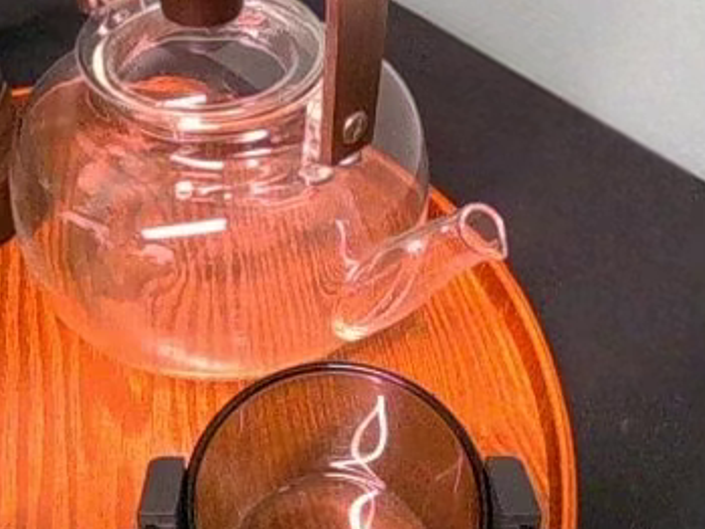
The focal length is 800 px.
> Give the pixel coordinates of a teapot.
<213, 182>
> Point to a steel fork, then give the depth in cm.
There isn't a steel fork in this view.
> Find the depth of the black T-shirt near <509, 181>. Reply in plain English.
There isn't a black T-shirt in this view.
